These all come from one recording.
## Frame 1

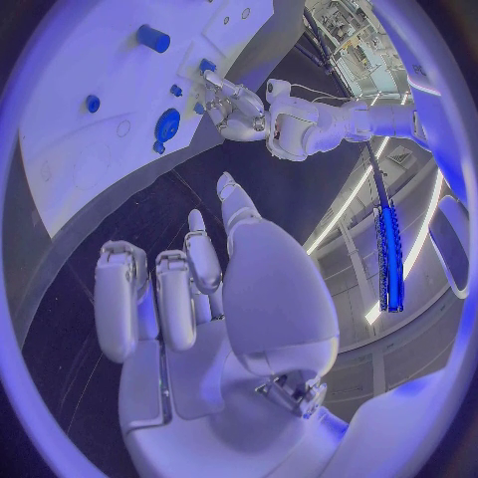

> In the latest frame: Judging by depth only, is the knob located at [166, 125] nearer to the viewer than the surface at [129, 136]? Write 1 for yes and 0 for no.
0
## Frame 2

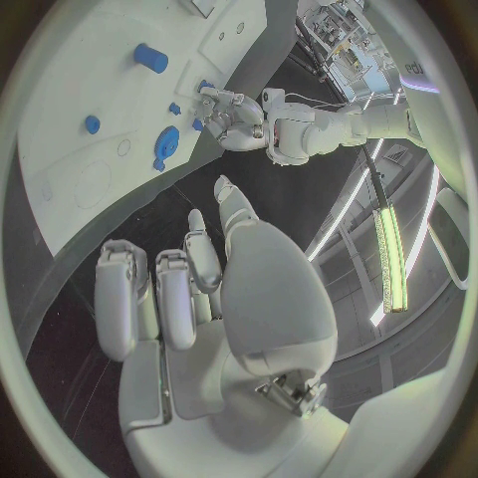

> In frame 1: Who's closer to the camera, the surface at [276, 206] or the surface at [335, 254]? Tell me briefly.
The surface at [276, 206].
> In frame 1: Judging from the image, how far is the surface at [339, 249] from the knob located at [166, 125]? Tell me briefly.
Looks like 335.0 centimetres.
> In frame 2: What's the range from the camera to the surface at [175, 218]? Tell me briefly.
Estimated at 80.1 centimetres.
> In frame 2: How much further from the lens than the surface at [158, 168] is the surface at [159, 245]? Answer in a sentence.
The surface at [159, 245] is farther by 46.3 centimetres.
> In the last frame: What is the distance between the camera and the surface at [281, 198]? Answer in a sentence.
The surface at [281, 198] sits about 106.8 centimetres away.
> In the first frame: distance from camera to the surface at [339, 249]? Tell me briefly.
Roughly 244.5 centimetres from the viewpoint.
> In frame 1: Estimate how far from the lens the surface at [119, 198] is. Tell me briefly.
22.3 centimetres or so.
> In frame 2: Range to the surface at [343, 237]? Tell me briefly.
About 223.3 centimetres from the camera.
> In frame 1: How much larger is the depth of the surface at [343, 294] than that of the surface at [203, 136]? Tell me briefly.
176.9 centimetres farther.
